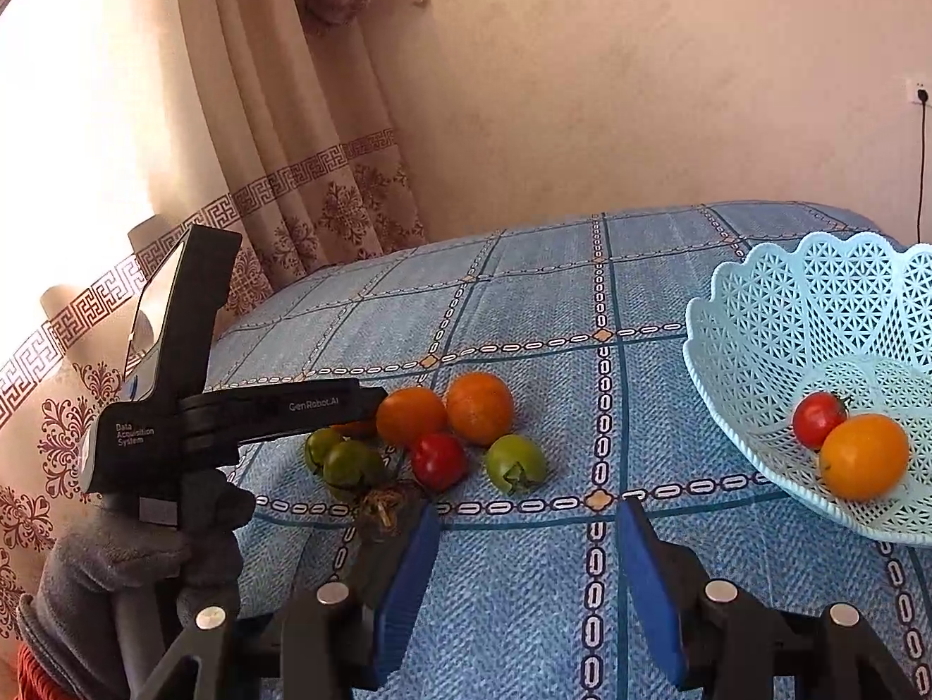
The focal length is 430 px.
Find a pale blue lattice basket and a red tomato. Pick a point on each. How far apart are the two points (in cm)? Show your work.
Pale blue lattice basket: at (884, 299), depth ≈ 20.3 cm
Red tomato: at (438, 461), depth ≈ 21.5 cm
Difference across the image ≈ 29.0 cm
Depth difference = 21.5 - 20.3 = 1.2 cm
Straight-line distance = √(difference across the image² + depth difference²) = √(29.0² + 1.2²) = 29.0 cm
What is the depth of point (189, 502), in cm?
13.7
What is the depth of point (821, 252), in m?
0.220
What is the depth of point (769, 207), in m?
0.411
